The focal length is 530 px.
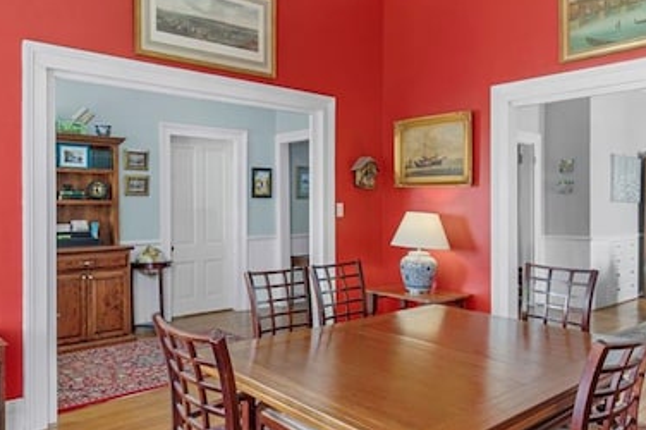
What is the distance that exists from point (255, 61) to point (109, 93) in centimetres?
219

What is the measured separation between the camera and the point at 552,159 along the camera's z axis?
22.4 ft

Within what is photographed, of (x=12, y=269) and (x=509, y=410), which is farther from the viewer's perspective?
(x=12, y=269)

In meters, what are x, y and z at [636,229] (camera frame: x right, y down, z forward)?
(4.20, 0.20, 7.36)

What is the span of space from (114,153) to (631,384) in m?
4.85

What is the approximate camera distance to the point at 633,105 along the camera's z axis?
7.47 m

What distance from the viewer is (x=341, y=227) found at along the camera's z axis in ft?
15.0

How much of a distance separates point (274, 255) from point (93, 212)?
230 centimetres

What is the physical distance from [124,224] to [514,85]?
12.9 ft

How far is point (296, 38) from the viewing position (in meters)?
4.20

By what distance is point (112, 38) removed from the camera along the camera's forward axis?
3.18 metres

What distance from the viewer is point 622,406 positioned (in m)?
1.31

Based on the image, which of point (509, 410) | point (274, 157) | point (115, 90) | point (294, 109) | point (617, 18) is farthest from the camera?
point (274, 157)

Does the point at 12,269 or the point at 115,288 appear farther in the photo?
the point at 115,288

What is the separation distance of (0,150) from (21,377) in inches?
49.7

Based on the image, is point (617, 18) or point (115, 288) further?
point (115, 288)

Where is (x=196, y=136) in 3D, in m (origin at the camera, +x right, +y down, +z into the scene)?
(-1.46, -0.90, 5.97)

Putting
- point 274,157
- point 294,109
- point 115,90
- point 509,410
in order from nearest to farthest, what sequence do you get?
point 509,410, point 294,109, point 115,90, point 274,157

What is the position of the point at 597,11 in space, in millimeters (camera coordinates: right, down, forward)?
(1758, -1313, 3527)

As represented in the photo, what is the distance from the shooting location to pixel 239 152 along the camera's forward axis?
6330mm

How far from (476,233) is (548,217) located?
314 cm

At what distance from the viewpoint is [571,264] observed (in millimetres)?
6689

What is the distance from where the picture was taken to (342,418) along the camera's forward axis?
1.37 metres
